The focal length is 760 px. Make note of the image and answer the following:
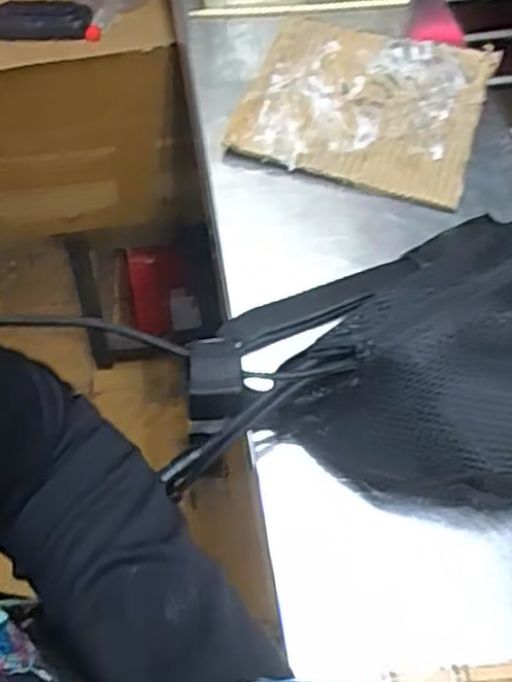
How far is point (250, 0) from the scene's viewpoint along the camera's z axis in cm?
66.7

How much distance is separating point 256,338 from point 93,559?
0.203m

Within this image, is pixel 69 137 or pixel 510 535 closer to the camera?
pixel 510 535

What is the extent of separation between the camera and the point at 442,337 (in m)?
0.403

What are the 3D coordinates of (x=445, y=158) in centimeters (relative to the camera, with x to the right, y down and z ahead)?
(14.0, -13.8, 57.6)

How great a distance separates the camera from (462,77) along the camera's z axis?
621mm

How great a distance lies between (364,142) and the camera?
1.911 ft

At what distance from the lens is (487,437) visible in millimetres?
399

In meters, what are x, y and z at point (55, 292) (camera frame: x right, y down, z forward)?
(-0.406, -0.101, 1.484)

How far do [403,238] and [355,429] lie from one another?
0.174m

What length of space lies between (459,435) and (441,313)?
0.063 metres

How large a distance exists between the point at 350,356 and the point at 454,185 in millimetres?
217

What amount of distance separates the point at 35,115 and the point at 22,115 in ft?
0.049

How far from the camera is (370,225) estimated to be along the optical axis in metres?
0.545

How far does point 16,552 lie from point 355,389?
18.9 centimetres

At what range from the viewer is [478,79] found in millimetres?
624

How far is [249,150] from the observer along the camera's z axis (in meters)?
0.574

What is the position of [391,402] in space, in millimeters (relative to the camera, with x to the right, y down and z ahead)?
(69, 31, 404)

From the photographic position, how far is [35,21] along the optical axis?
0.769 m
